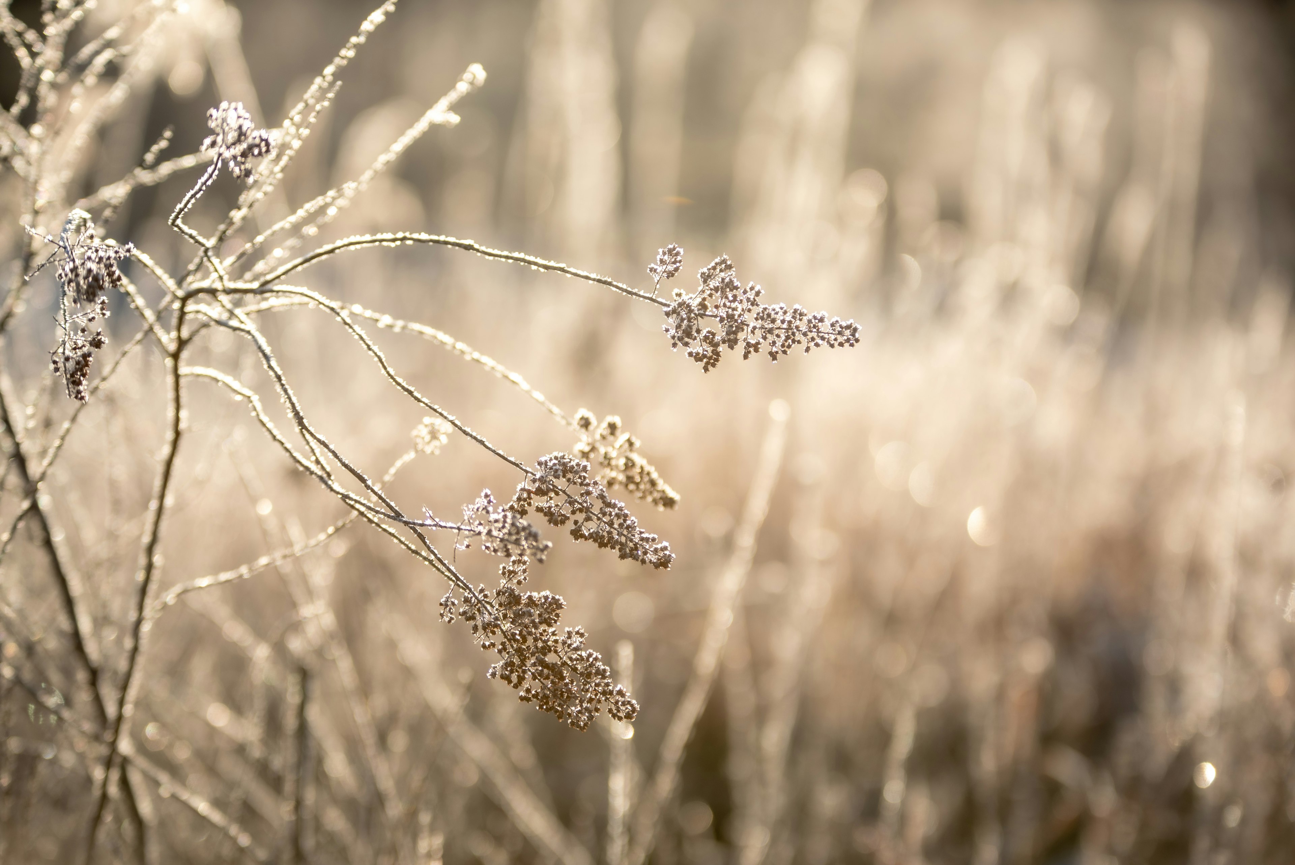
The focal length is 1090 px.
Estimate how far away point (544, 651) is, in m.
0.299
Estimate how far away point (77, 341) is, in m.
0.291
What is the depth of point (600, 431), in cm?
31.6
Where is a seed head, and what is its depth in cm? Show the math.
Position in the image: (236, 139)
Edges: (217, 107), (253, 170)
Apparent size = √((253 - 217)² + (170 - 107)²) = 73 px
Physical size ≈ 2.0 cm
Depth = focal length · physical size / apparent size = 1090 · 2.0 / 73 = 29.9 cm
